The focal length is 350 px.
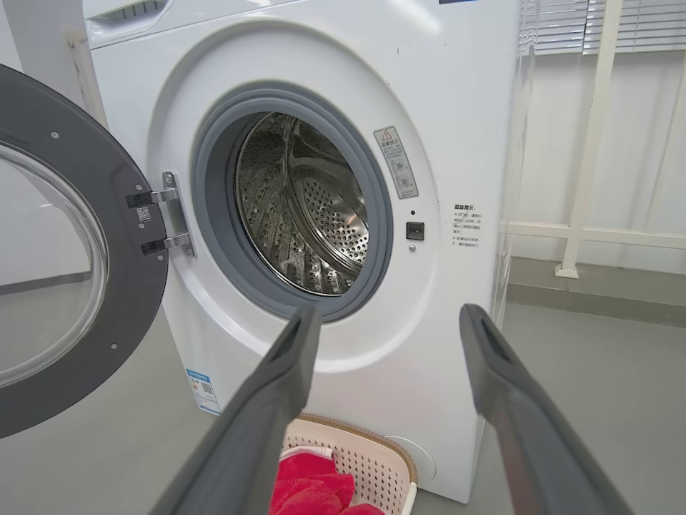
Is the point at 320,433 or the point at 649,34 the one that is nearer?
the point at 320,433

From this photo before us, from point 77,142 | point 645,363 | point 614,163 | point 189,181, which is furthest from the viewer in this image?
point 614,163

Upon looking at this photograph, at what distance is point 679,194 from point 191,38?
1.268 metres

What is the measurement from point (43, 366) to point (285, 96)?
0.473 m

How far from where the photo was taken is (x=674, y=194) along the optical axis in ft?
3.017

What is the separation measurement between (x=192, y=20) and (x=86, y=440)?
2.678 feet

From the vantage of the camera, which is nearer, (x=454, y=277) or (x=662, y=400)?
(x=454, y=277)

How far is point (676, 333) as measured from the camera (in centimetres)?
86.6

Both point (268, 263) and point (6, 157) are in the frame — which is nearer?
point (6, 157)

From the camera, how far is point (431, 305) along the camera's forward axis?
416 mm

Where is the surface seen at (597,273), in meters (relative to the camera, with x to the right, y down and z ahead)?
(0.835, 0.054, 1.074)

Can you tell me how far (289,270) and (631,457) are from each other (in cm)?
72.8

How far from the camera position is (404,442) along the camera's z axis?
0.518 metres

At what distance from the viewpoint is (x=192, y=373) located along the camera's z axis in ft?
2.403

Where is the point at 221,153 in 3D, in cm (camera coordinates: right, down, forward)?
(-18.2, -15.6, 53.9)

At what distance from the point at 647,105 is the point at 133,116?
123.0 centimetres

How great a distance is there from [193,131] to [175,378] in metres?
0.660

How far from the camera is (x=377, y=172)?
0.411m

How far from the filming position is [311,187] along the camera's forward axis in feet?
2.618

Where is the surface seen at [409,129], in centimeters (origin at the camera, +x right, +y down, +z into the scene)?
(7.0, -13.6, 36.7)

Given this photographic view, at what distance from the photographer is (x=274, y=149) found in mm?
717

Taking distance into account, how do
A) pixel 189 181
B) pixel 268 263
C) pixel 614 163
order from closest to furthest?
pixel 189 181 < pixel 268 263 < pixel 614 163

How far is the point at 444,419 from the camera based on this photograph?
1.537 ft
